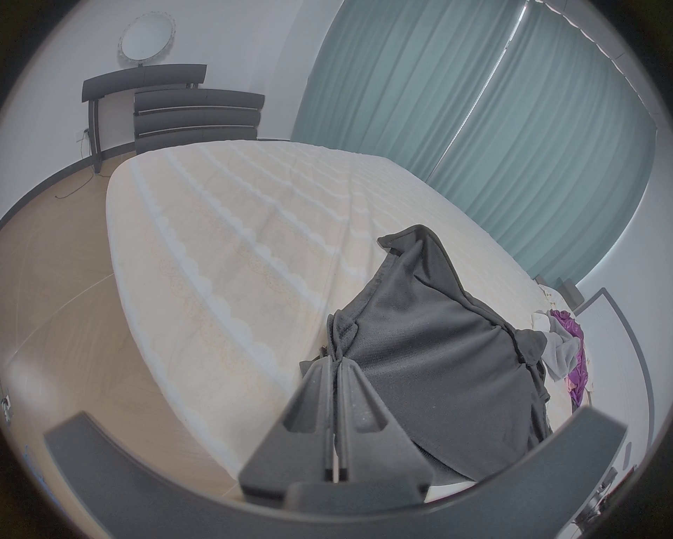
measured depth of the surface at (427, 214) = 0.548 meters
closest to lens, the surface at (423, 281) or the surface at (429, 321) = The surface at (429, 321)
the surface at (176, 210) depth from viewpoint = 0.185 meters
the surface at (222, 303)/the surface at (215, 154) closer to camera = The surface at (222, 303)
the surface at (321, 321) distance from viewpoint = 0.170 meters
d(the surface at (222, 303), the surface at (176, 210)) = 0.160 meters
